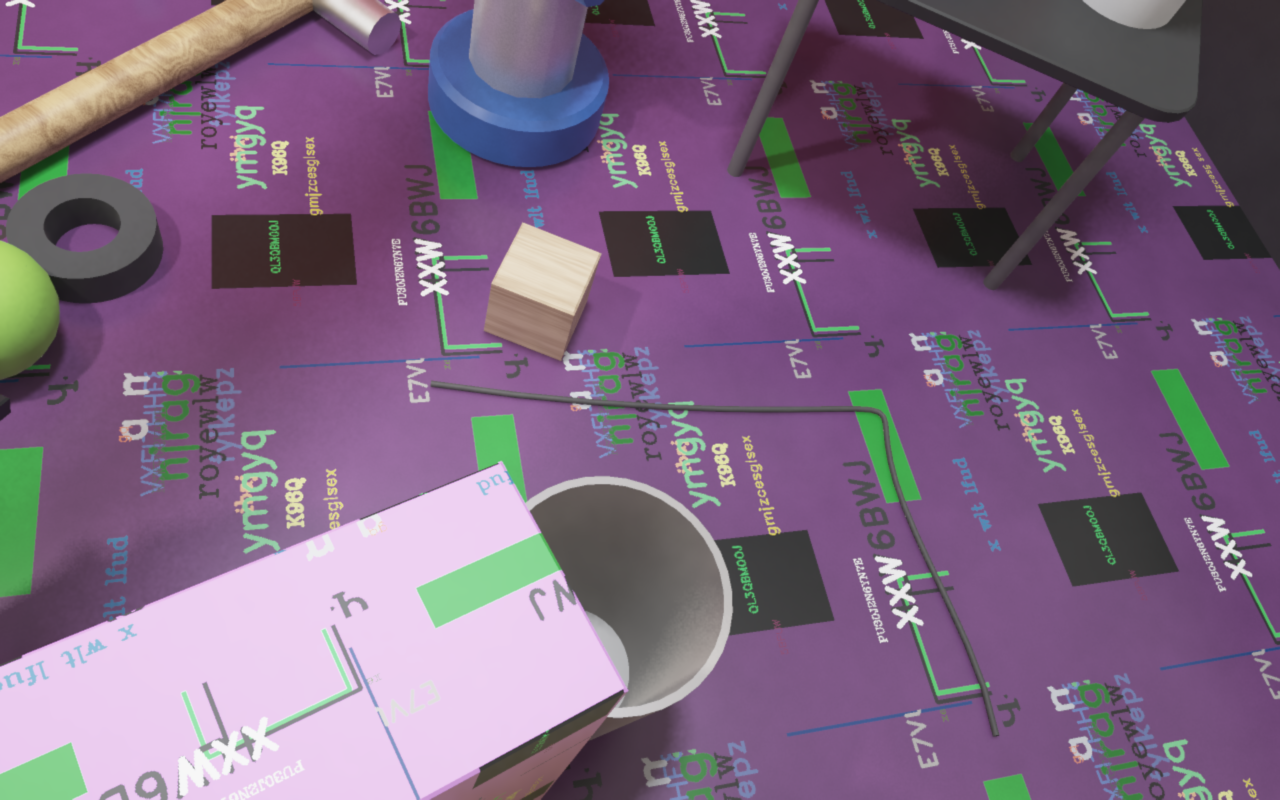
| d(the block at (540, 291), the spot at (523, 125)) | 0.12 m |
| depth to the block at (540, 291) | 0.47 m |
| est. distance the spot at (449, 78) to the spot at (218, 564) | 0.28 m |
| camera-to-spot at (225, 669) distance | 0.20 m |
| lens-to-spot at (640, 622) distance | 0.42 m |
